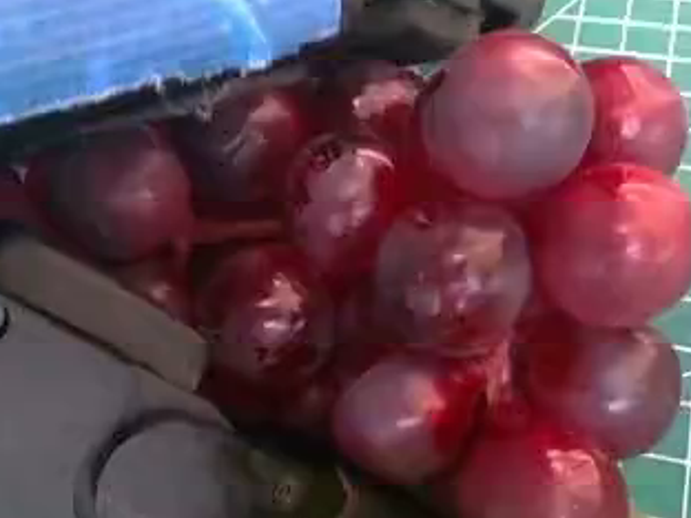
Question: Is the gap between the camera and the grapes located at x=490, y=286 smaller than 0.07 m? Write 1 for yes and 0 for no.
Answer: 0

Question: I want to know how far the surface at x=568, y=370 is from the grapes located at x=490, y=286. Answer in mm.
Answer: approximately 13 mm

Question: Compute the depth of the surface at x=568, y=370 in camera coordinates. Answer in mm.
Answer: approximately 97 mm

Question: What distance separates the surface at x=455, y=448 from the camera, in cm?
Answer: approximately 9.7 cm

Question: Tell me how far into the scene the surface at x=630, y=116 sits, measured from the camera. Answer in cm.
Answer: approximately 9.7 cm

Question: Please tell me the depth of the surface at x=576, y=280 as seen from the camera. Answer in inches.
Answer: approximately 3.7 in

